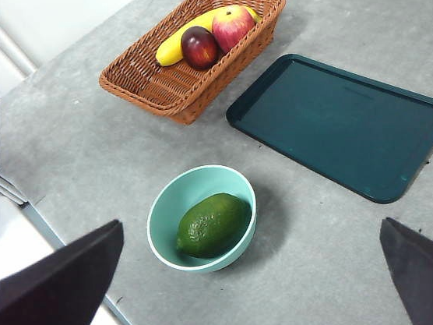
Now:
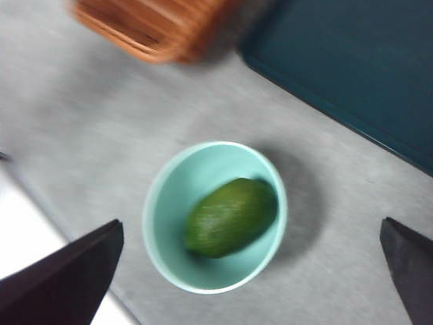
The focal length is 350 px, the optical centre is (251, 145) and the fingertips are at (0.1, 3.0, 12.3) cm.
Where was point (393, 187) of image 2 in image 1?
[338, 206]
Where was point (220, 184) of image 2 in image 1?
[207, 197]
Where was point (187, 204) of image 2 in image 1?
[179, 216]
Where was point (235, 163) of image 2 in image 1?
[220, 182]
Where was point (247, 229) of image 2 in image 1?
[226, 227]
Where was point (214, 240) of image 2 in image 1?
[199, 235]
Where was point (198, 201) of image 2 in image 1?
[189, 209]
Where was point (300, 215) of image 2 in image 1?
[268, 228]
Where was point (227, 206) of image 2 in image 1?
[213, 208]
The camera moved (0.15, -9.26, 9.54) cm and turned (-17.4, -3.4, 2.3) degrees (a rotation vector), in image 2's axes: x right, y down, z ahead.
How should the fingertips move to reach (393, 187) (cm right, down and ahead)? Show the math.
In image 1: (338, 206)
Lens distortion: small
With the camera's turn undone = (338, 206) rotated by (17.4, 3.4, -2.3) degrees = (360, 95)
Shift in y = 95 - 187 = -92 px
Pixels from centre = 95 - 145 = -50 px
Depth = (focal length * move down - pixels from centre * move ahead) / shift = (350 * (-9.26) - (-50) * 9.54) / (-92) = (-3241 - (-477)) / (-92) = -2764 / (-92) = 30.0 cm
Right of the camera = (x - centre x) * depth / focal length = (393 - 251) * 30.0 / 350 = 12.2 cm
Down from the camera = (y - centre y) * depth / focal length = (187 - 145) * 30.0 / 350 = 3.6 cm
Offset = (right, down, depth) - fingertips = (12.2, 3.6, 30.0) - (0.1, 3.0, 12.3) = (12.1, 0.6, 17.7) cm
Is that point where the fingertips would close? no
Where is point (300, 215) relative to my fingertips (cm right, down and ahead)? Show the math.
In image 1: (268, 228)
Lens distortion: small
With the camera's turn undone = (268, 228) rotated by (17.4, 3.4, -2.3) degrees = (290, 119)
Shift in y = 119 - 215 = -96 px
Pixels from centre = 119 - 145 = -26 px
Depth = (focal length * move down - pixels from centre * move ahead) / shift = (350 * (-9.26) - (-26) * 9.54) / (-96) = (-3241 - (-248.04)) / (-96) = -2992.96 / (-96) = 31.2 cm
Right of the camera = (x - centre x) * depth / focal length = (300 - 251) * 31.2 / 350 = 4.4 cm
Down from the camera = (y - centre y) * depth / focal length = (215 - 145) * 31.2 / 350 = 6.2 cm
Offset = (right, down, depth) - fingertips = (4.4, 6.2, 31.2) - (0.1, 3.0, 12.3) = (4.3, 3.2, 18.9) cm
Is that point where the fingertips would close? no
